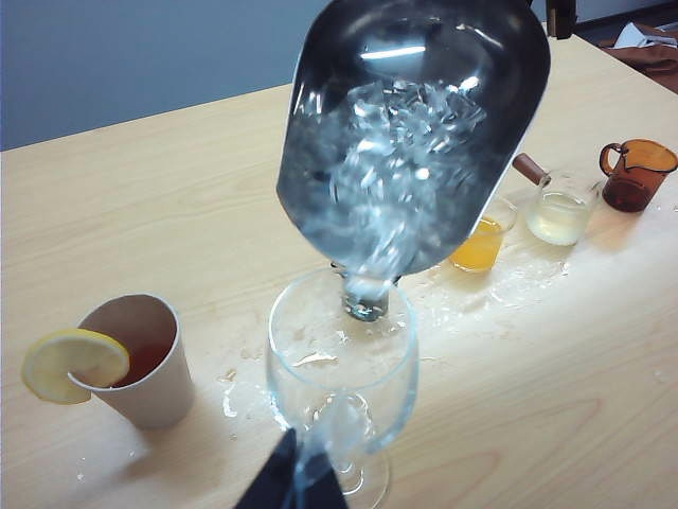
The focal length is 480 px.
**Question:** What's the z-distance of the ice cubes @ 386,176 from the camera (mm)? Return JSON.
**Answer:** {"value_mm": 225}

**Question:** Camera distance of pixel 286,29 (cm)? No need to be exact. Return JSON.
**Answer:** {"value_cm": 168}

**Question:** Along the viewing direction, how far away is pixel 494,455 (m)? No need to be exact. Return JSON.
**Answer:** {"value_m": 0.37}

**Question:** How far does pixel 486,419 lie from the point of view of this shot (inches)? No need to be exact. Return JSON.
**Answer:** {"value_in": 15}

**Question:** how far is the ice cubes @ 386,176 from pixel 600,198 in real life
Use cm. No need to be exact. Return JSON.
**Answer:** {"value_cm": 44}

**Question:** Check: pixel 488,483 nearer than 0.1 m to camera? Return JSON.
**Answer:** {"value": false}

